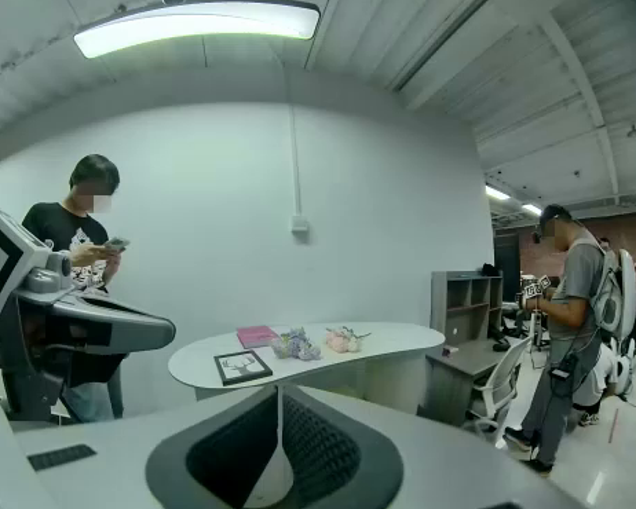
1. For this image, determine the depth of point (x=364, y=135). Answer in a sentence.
Point (x=364, y=135) has a depth from the camera of 1.41 metres.
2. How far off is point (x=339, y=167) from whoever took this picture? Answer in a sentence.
From the viewpoint of this photo, point (x=339, y=167) is 1.31 metres away.
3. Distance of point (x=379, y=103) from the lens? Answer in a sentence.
The depth at point (x=379, y=103) is 1.52 metres.
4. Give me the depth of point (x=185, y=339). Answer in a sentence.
The estimated depth of point (x=185, y=339) from the camera is 0.90 metres.
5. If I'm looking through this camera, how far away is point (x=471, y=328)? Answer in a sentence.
Seen from the camera, point (x=471, y=328) lies at a depth of 1.58 metres.
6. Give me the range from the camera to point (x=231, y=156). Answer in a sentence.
The distance between the lens and point (x=231, y=156) is 1.11 metres.
